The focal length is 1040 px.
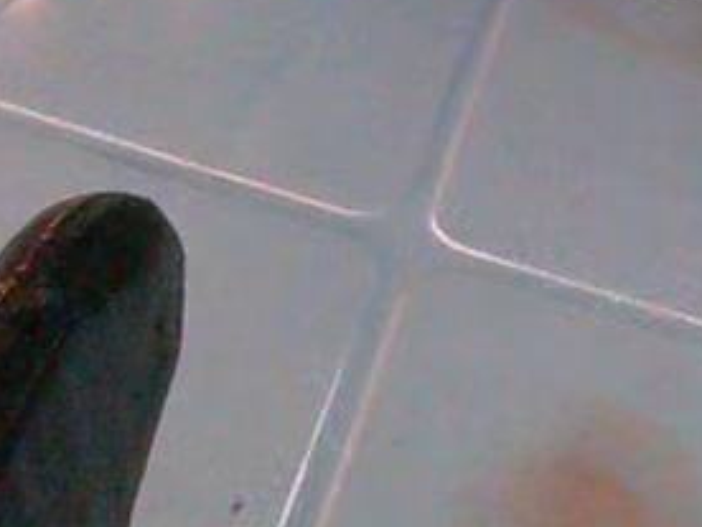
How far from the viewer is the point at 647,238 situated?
169mm

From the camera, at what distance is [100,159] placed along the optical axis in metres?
0.191

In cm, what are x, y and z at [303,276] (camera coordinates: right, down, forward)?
(-0.7, 0.2, 16.7)

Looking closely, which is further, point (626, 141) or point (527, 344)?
point (626, 141)

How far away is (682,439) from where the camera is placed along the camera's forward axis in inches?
5.51

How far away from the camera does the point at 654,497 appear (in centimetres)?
13.4

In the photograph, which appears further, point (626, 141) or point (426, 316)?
point (626, 141)

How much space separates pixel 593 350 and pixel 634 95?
6.8 centimetres

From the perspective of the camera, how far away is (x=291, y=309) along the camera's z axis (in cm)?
16.1

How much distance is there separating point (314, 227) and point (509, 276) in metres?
0.034

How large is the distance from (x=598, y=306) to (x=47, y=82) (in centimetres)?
12.1

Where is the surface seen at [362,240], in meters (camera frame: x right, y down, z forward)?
(0.002, -0.004, 0.172)

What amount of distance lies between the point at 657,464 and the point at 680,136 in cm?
7.5

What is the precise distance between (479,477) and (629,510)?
0.79 inches

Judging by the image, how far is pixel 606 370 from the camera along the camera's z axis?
149 mm

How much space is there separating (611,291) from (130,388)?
0.306 feet

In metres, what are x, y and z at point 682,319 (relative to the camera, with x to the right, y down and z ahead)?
(0.051, 0.009, 0.156)

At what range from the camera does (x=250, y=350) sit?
0.511 feet

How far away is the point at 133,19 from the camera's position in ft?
0.748

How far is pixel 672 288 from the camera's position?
160 millimetres
